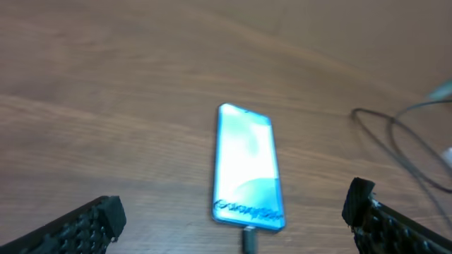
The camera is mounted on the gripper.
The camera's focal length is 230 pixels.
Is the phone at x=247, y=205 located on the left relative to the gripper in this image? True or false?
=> False
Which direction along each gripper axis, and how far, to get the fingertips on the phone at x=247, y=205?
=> Right 0.021 m, down 0.093 m, forward 0.095 m
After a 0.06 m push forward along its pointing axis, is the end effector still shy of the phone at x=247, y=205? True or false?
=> True
